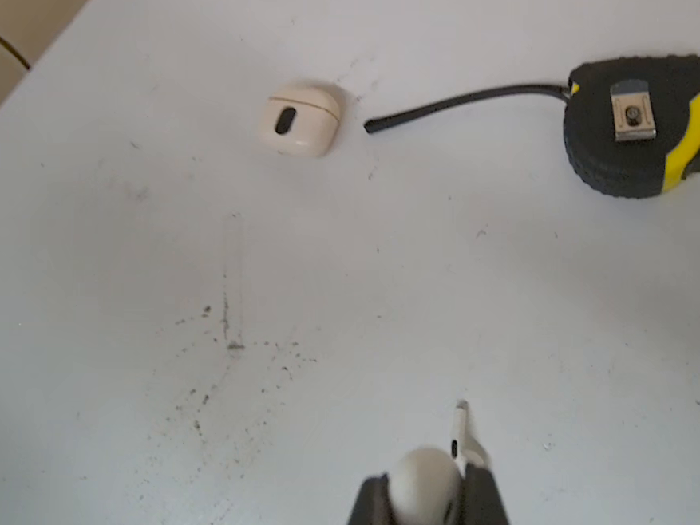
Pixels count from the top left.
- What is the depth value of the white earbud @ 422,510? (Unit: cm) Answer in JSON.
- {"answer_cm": 9.0}
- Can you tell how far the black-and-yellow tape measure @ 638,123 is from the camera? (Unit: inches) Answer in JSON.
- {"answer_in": 9.7}
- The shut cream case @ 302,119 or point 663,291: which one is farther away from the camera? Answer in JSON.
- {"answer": "shut cream case @ 302,119"}
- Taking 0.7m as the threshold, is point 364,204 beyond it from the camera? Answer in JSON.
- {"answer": false}
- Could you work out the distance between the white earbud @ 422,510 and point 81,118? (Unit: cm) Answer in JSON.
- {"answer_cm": 46.5}
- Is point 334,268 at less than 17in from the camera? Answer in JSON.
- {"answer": true}
